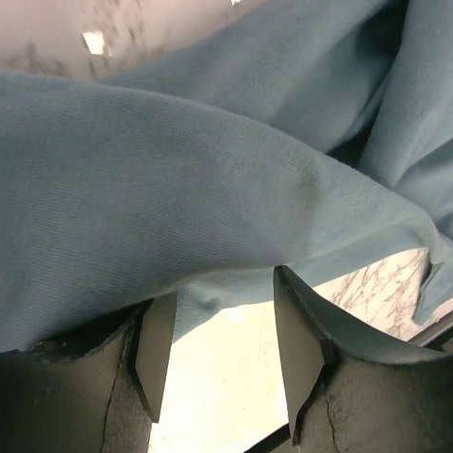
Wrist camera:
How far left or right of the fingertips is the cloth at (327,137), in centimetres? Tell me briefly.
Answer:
I'd say 4.4 cm to the right.
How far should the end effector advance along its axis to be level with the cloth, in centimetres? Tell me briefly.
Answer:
Close to 4.7 cm.
